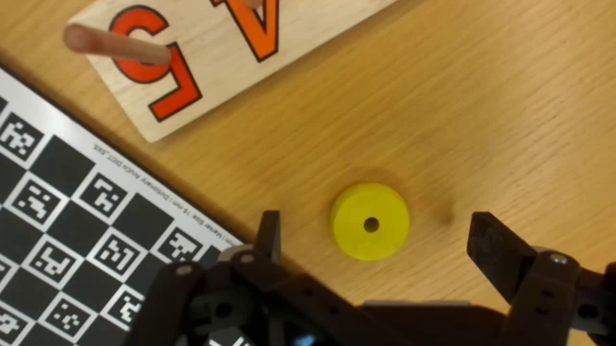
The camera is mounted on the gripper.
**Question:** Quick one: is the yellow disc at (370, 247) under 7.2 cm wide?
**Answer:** Yes.

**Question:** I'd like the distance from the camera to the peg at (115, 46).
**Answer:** About 3.8 in.

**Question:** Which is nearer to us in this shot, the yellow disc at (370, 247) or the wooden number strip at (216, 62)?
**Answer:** It looks like the wooden number strip is nearer.

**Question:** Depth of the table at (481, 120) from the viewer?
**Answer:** I'd estimate 6.1 in.

